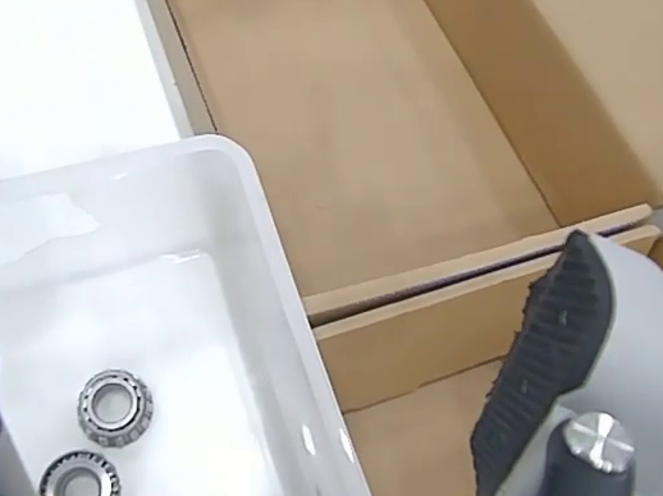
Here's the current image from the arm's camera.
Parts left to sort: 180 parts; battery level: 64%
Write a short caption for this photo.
Metal bearings in a tray beside cardboard boxes

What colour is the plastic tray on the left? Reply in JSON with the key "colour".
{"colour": "white"}

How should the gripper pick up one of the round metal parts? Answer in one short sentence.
Grip it gently by its outer edge and lift it straight up, clear of the tray wall.

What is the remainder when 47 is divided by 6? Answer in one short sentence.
The remainder is 5.

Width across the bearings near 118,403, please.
3.6 cm

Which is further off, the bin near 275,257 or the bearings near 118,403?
The bearings

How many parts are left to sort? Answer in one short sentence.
There are 180 parts left to sort.

